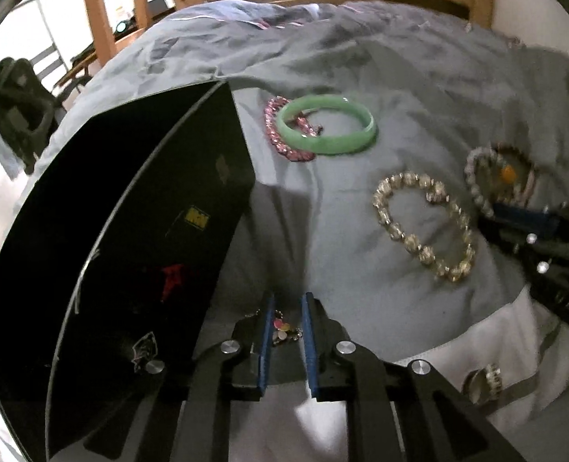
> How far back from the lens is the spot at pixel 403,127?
It's about 15.0 cm away.
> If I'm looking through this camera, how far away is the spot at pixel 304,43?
Roughly 24.1 cm.
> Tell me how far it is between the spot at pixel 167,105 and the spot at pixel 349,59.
roughly 19.1 cm
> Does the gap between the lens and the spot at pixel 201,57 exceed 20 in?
nope
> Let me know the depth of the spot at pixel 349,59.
The spot at pixel 349,59 sits about 19.5 cm away.
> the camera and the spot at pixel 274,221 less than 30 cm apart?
yep
